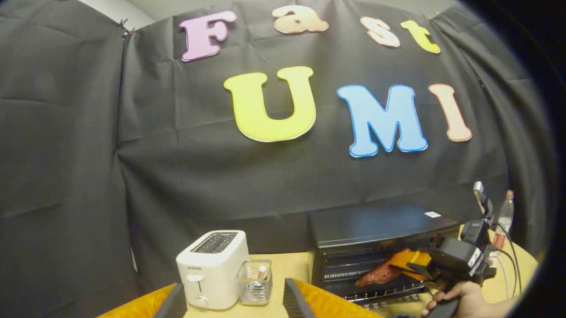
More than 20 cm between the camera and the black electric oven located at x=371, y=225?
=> yep
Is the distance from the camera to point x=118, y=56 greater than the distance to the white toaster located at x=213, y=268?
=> yep
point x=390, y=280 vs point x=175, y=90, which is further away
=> point x=175, y=90
